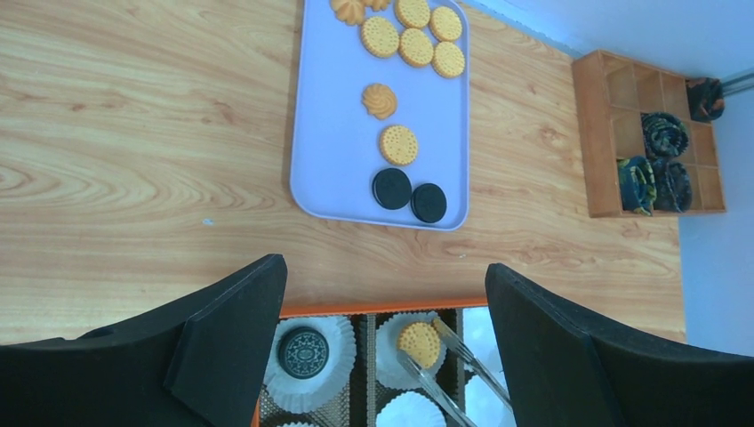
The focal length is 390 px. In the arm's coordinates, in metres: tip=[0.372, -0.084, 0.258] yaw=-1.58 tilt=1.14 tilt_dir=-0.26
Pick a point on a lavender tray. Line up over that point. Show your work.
Lavender tray: at (336, 157)
Where the gripper would land: (264, 282)
Offset right in the image ≈ 0.063 m
Offset up in the image ≈ 0.133 m
Image right, in the arm's axes = (cos(yaw), sin(yaw)) = (cos(-1.58), sin(-1.58)) = (-0.009, -1.000)
Image up, in the arm's axes = (-sin(yaw), cos(yaw)) = (1.000, -0.009)
Move = offset right × image right + offset up × image up = 0.063 × (-0.009, -1.000) + 0.133 × (1.000, -0.009) = (0.132, -0.064) m
Goal = tip + move = (0.372, -0.084) + (0.132, -0.064) = (0.504, -0.148) m
Length of the move = √(0.132² + (-0.064)²) = 0.147 m
Lined up to begin with (within 0.02 m)? 0.147 ≥ 0.02, so no
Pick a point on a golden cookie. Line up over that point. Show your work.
Golden cookie: at (381, 39)
Where the gripper would land: (264, 282)
Offset right in the image ≈ 0.104 m
Offset up in the image ≈ 0.280 m
Image right, in the arm's axes = (cos(yaw), sin(yaw)) = (cos(-1.58), sin(-1.58)) = (-0.009, -1.000)
Image up, in the arm's axes = (-sin(yaw), cos(yaw)) = (1.000, -0.009)
Move = offset right × image right + offset up × image up = 0.104 × (-0.009, -1.000) + 0.280 × (1.000, -0.009) = (0.279, -0.107) m
Goal = tip + move = (0.372, -0.084) + (0.279, -0.107) = (0.651, -0.191) m
Length of the move = √(0.279² + (-0.107)²) = 0.299 m
Lined up to begin with (within 0.02 m)? 0.299 ≥ 0.02, so no
